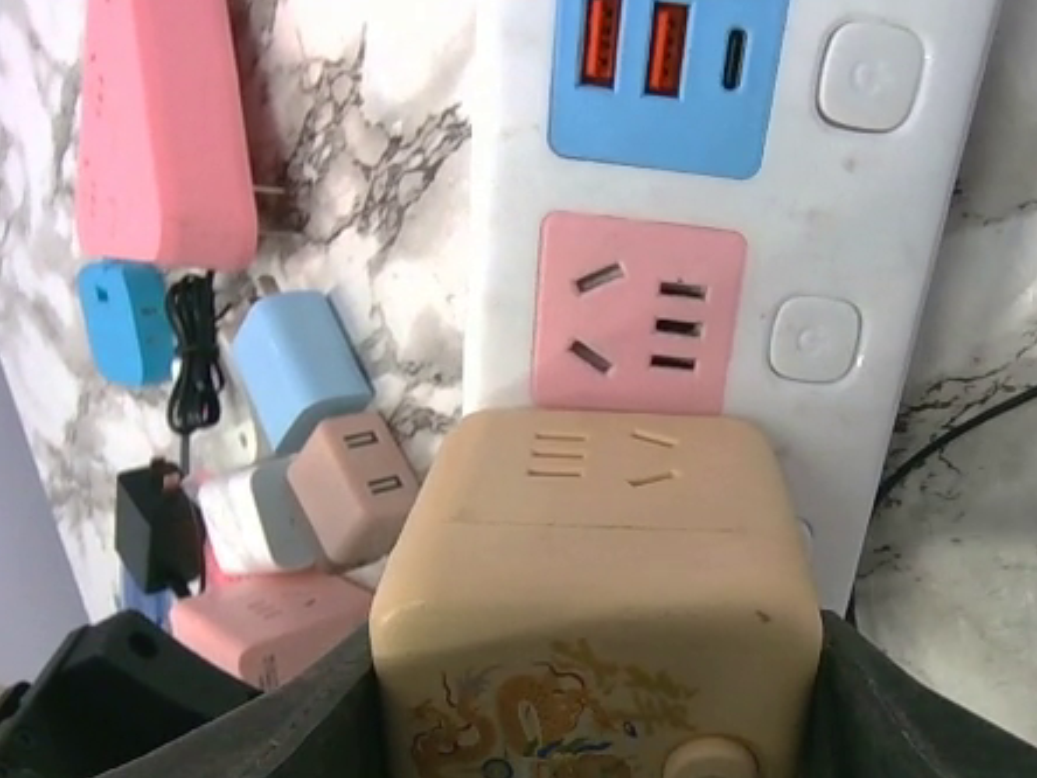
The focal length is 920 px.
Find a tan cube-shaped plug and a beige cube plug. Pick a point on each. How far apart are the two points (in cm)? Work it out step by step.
Tan cube-shaped plug: pixel (356, 484), depth ≈ 29.9 cm
Beige cube plug: pixel (594, 617), depth ≈ 10.9 cm
Gap in the image plane ≈ 9.3 cm
Depth gap = 29.9 − 10.9 = 19.0 cm
Distance = √(gap in the image plane² + depth gap²) = √(9.3² + 19.0²) = 21.2 cm
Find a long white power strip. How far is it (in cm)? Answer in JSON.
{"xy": [720, 132], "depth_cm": 13.7}
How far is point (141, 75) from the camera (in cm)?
28.3
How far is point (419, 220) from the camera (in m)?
0.278
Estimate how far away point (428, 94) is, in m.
0.261
